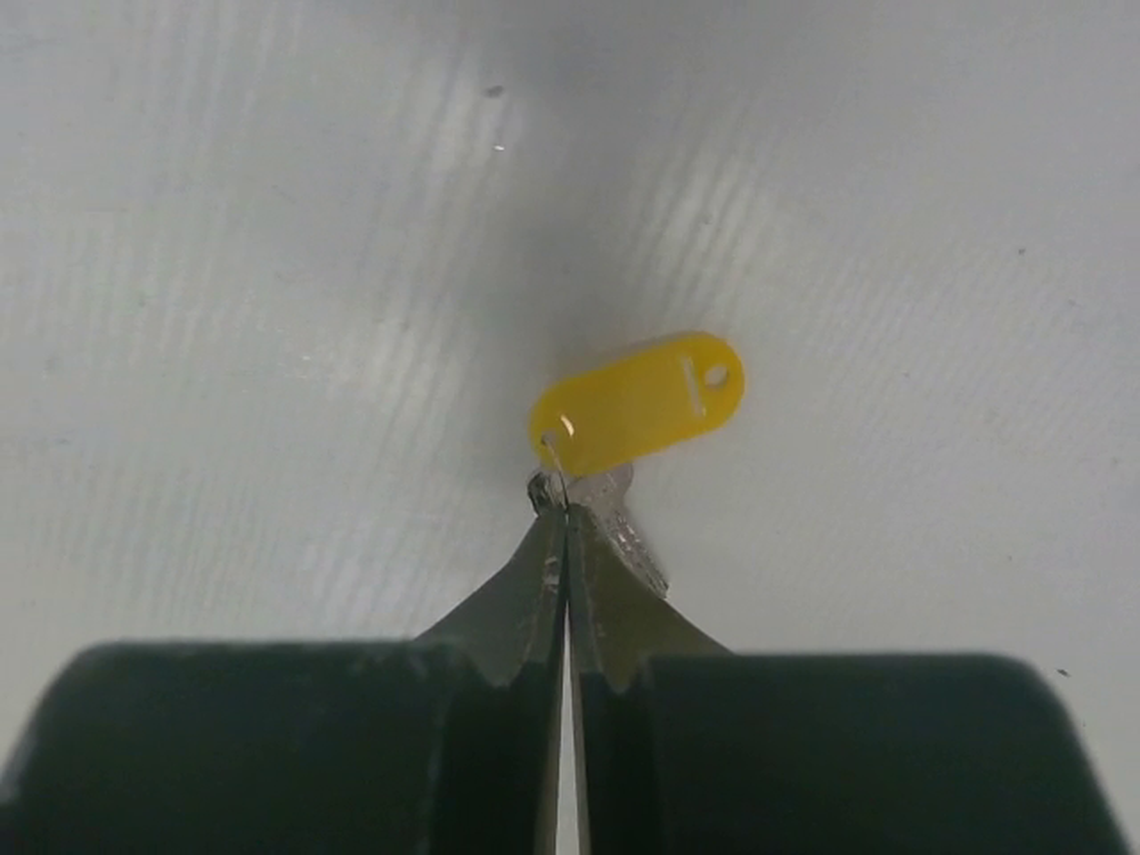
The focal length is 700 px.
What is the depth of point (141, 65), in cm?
12.5
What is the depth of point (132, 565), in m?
0.173
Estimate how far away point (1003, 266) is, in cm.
14.5
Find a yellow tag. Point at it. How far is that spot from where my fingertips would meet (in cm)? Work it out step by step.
Where the fingertips would meet: pixel (565, 519), depth: about 14.9 cm
Yellow tag: pixel (674, 390), depth: about 15.2 cm
Forward = object depth - fingertip depth = 15.2 - 14.9 = 0.3 cm
Right of the fingertips: about 2.4 cm
Down from the fingertips: about -2.8 cm
Straight-line distance = sqrt(forward^2 + right^2 + down^2) = sqrt(0.3^2 + 2.4^2 + (-2.8)^2) = 3.7 cm
